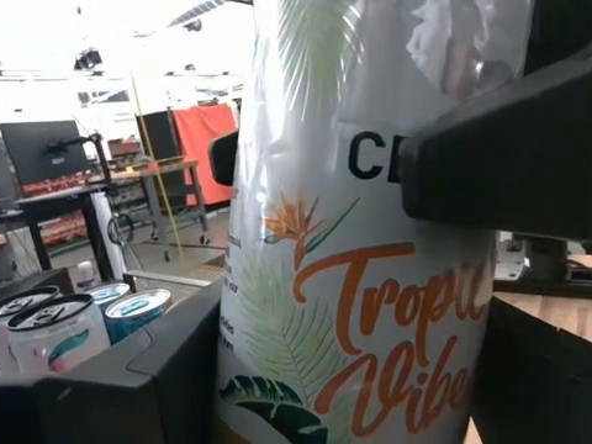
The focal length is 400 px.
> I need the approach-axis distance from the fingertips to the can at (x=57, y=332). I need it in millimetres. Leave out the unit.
123
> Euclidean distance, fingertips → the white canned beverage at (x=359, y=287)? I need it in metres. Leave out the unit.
0.044
